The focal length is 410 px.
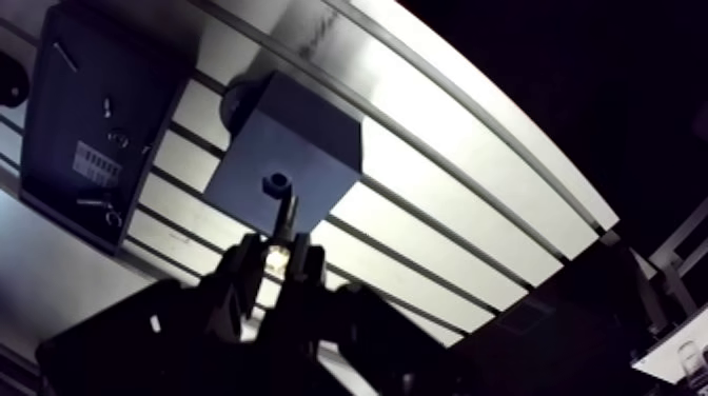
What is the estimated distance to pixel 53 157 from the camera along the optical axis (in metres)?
0.303

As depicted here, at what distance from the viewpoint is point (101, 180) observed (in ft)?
1.046

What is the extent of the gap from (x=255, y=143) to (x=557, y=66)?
1179mm

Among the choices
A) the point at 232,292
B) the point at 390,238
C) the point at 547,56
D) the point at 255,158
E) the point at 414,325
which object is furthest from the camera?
the point at 547,56

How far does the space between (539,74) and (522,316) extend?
1400 millimetres

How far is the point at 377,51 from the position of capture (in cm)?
25.8

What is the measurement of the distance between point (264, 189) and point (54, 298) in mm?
416

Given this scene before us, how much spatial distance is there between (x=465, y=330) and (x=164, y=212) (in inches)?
13.85

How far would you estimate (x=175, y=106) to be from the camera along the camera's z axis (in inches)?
10.56

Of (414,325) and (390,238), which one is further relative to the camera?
(390,238)

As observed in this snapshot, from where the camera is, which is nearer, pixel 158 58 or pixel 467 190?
pixel 158 58

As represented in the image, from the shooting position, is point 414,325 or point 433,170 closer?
point 414,325

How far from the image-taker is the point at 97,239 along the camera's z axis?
33.6 cm

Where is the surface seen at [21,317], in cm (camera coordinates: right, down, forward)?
(-52.6, 17.4, 47.1)

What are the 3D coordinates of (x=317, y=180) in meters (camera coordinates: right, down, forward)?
(-0.019, -0.017, 0.241)

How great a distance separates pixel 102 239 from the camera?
0.335 meters

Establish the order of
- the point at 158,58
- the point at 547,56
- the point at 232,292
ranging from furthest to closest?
the point at 547,56 > the point at 158,58 > the point at 232,292

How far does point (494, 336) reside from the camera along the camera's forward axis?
2114 millimetres

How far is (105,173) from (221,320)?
275 millimetres

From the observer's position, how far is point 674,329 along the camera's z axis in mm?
849

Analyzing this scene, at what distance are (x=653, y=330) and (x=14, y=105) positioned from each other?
2.458 metres

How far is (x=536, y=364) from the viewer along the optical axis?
2.326 m

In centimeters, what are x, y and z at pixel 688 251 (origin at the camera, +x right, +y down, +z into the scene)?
(186.2, 23.2, 163.1)
